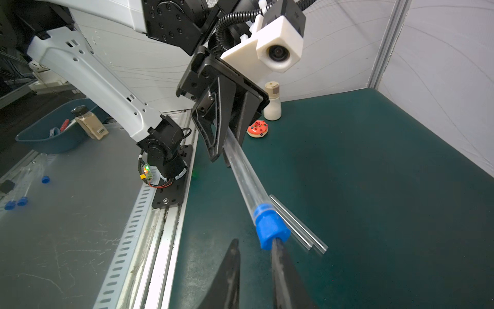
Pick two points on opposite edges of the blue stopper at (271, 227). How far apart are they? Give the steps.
Physical size ≈ 1.6 cm
Opposite edges: (257, 235), (283, 221)
Apparent size = √((283 − 257)² + (235 − 221)²) = 30 px
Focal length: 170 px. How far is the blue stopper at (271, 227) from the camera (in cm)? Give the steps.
Depth = focal length × physical size ÷ apparent size = 170 × 1.6 ÷ 30 = 9.1 cm
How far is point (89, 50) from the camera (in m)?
0.300
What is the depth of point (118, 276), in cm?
32.2
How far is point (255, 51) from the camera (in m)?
0.173
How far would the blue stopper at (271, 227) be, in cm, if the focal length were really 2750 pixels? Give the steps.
Depth = focal length × physical size ÷ apparent size = 2750 × 1.6 ÷ 30 = 146.7 cm
